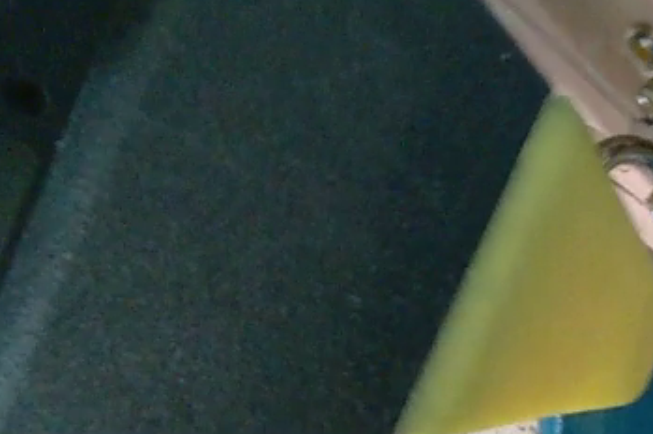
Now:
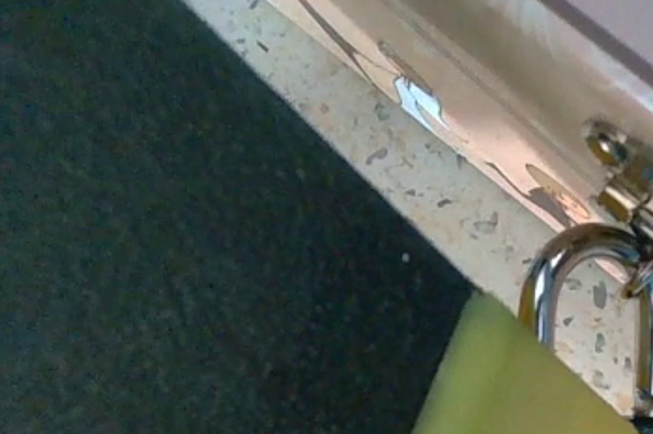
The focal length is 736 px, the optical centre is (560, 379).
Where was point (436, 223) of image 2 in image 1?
hidden
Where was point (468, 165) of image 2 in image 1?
hidden
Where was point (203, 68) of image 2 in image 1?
moved
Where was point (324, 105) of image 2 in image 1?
hidden
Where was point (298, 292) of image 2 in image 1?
moved
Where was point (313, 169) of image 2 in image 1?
moved
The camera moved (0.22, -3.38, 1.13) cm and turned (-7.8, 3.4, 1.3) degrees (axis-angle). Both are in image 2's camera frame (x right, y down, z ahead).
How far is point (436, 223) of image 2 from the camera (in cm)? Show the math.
Match in image 1: hidden, so can't triangulate
Estimated depth ≈ 15.0 cm
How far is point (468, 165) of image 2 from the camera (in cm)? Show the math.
Match in image 1: hidden, so can't triangulate
Estimated depth ≈ 15.0 cm
